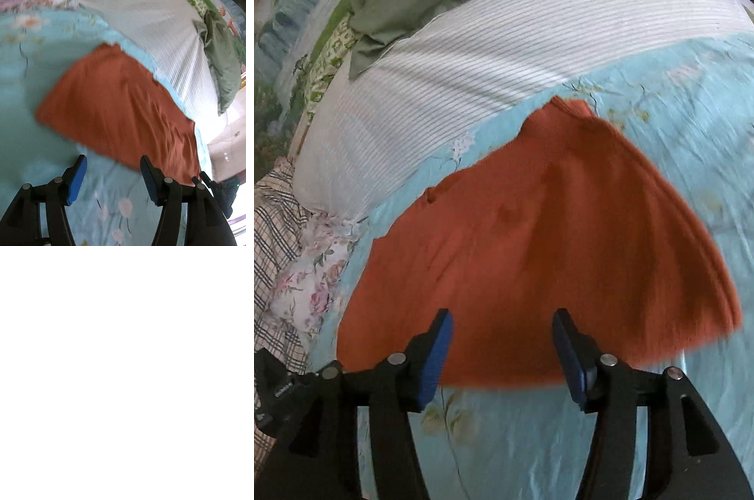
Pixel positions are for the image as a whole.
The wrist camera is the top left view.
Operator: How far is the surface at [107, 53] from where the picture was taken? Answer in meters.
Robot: 0.222 m.
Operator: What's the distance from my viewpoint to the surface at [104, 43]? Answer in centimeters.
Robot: 23.8 cm.
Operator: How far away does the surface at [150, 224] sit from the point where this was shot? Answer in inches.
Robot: 5.2 in.
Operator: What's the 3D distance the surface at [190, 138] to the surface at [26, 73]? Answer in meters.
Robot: 0.513 m.
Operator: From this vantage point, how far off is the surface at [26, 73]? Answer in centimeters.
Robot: 9.9 cm.
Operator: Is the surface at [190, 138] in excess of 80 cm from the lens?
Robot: No.
